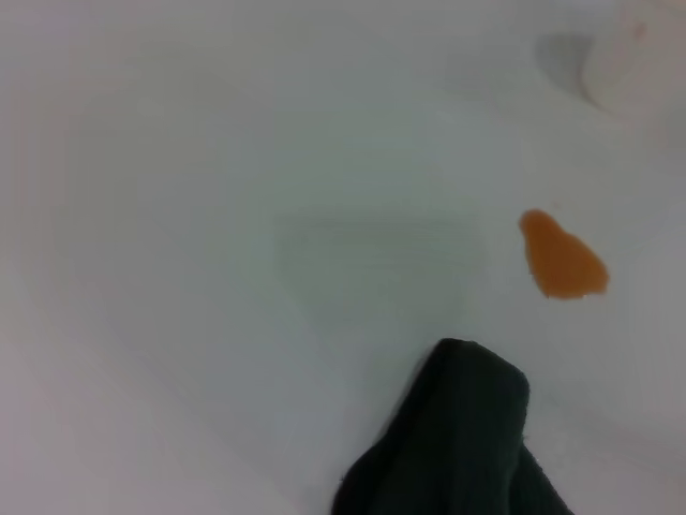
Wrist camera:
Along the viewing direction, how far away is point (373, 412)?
It's roughly 0.26 metres from the lens.
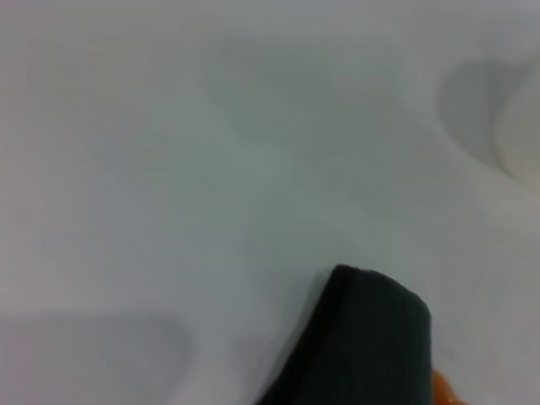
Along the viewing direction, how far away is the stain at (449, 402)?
It's roughly 0.23 metres from the lens.
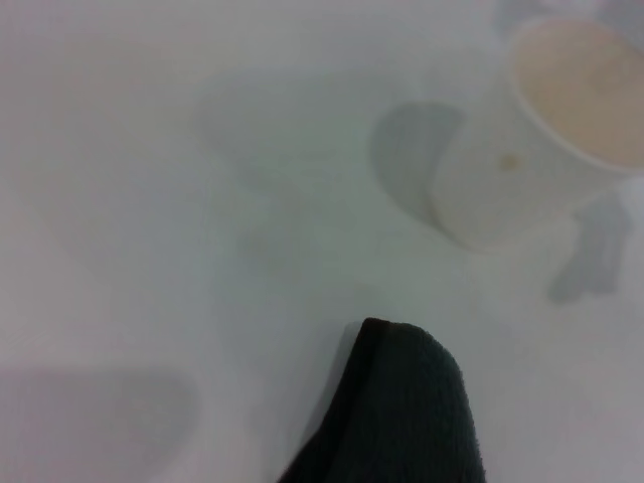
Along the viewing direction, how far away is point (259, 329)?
It's roughly 0.22 metres from the lens.
